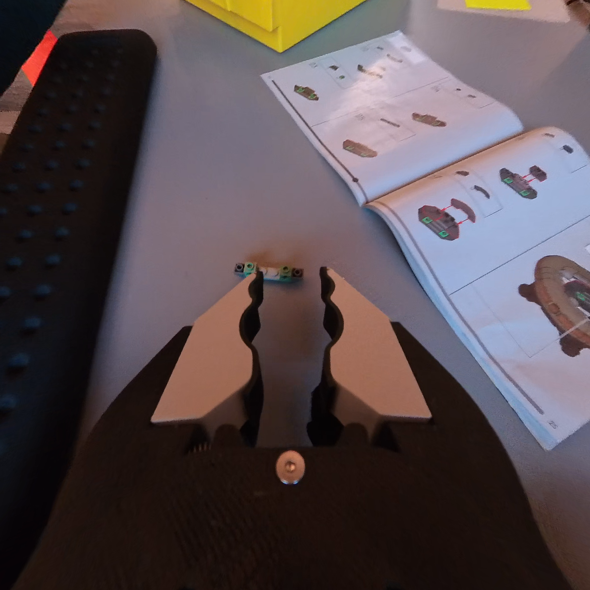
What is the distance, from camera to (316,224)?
0.195 m

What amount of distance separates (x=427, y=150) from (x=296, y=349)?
20.4 centimetres

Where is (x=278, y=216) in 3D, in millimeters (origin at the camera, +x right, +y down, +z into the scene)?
(-13, -63, 198)

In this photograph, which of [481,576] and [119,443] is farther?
[119,443]

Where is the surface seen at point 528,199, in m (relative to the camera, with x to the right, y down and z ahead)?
(0.176, -0.072, 0.187)

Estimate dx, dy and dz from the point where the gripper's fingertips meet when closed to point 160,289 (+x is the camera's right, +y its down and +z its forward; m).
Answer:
(-0.093, 0.009, 0.022)

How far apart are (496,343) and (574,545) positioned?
0.332 ft

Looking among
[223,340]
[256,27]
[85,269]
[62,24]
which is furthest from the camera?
[62,24]

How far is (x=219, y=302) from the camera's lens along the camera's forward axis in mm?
106

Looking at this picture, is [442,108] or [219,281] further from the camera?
[442,108]

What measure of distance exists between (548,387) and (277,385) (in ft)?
0.535

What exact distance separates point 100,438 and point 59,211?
0.190 meters

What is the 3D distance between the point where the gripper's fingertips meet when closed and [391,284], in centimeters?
7.5

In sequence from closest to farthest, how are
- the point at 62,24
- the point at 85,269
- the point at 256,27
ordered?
1. the point at 85,269
2. the point at 256,27
3. the point at 62,24

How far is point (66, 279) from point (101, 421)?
141 millimetres

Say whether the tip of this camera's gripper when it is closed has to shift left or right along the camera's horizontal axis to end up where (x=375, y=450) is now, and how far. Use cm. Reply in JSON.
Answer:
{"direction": "right", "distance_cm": 1.9}

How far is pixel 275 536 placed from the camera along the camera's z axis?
41 millimetres

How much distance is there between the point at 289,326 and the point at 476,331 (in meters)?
0.122

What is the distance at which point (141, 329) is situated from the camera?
6.48 inches

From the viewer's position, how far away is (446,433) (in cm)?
6.0

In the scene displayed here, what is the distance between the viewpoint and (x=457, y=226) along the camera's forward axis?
178mm

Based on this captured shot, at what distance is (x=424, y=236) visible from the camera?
0.573 ft

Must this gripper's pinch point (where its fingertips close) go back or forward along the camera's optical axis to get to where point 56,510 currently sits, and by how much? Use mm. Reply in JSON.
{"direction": "back", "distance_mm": 105}

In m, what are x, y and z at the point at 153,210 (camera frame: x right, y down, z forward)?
(-0.114, -0.069, 0.200)

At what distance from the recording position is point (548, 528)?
0.416 feet

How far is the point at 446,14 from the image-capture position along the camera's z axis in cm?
30.4

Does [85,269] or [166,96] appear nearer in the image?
[85,269]
